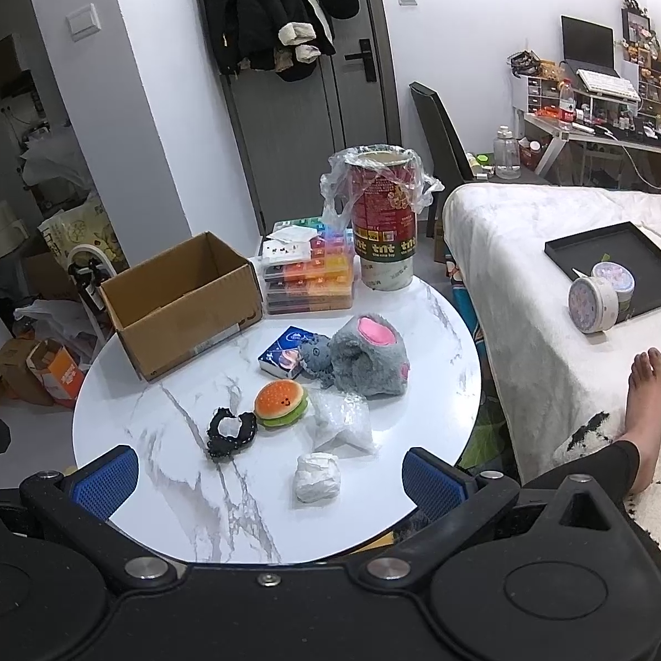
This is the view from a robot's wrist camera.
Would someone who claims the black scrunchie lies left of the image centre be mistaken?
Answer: no
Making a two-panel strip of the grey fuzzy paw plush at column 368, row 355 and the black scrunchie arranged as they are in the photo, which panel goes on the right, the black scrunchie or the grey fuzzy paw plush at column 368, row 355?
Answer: the grey fuzzy paw plush
